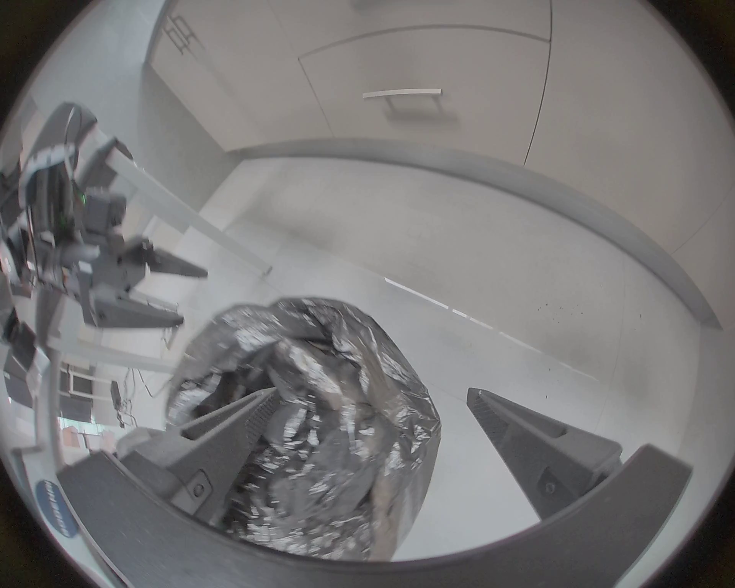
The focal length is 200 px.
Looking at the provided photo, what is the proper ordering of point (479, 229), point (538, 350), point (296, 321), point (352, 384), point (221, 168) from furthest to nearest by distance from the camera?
point (221, 168) → point (479, 229) → point (538, 350) → point (296, 321) → point (352, 384)

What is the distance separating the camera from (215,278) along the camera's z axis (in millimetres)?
537

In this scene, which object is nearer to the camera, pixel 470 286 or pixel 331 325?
pixel 331 325

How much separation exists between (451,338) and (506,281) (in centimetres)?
14.6

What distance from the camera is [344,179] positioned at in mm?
514

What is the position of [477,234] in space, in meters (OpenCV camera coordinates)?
(0.219, -0.116, 0.352)

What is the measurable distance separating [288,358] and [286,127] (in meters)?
0.67

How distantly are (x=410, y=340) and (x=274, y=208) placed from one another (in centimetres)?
56.2

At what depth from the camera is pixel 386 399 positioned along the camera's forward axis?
9.6 cm

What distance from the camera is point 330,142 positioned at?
52.5 cm

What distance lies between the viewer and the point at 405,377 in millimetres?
106

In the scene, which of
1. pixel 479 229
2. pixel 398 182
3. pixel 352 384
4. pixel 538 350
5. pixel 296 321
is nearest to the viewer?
pixel 352 384

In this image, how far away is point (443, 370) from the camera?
0.29 metres

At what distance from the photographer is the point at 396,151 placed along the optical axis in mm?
443

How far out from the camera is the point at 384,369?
10.7cm

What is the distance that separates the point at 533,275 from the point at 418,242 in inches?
9.03

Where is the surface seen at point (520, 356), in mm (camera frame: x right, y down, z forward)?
(246, 100, 261)

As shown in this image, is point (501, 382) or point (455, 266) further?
point (455, 266)

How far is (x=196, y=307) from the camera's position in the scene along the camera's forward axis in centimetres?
51.9

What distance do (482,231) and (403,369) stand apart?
36.0 centimetres

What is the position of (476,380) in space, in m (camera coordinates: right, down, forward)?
(0.170, 0.135, 0.270)

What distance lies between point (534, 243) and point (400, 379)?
0.40 metres

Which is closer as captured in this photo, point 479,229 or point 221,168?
point 479,229
